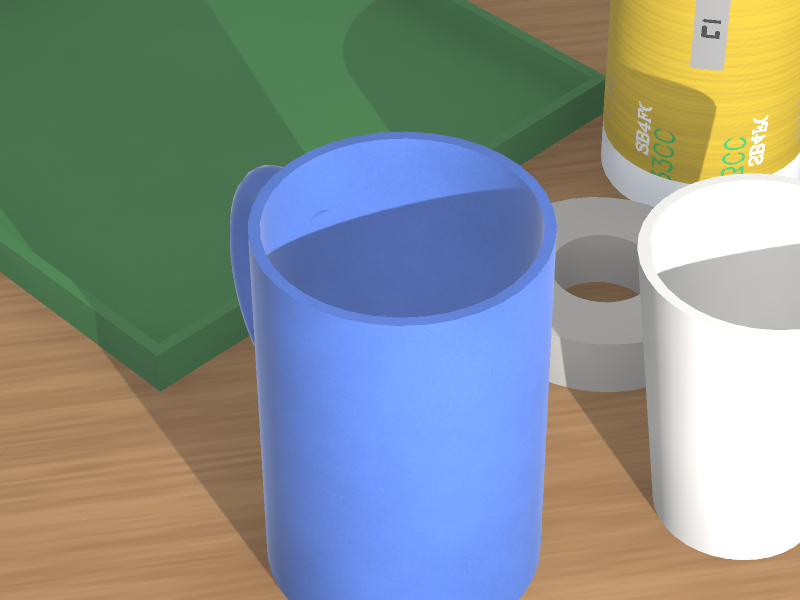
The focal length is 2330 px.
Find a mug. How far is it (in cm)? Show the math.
Position in the image: (403, 402)
Edge pixels: (256, 365), (549, 365)
Size in pixels = 549 − 256 = 293 px
Actual size ≈ 7.4 cm
Depth = focal length × actual size / size in pixels = 2330 × 7.4 / 293 = 58.8 cm
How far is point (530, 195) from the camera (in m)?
0.586
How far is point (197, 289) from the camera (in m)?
0.727
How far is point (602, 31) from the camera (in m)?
0.839
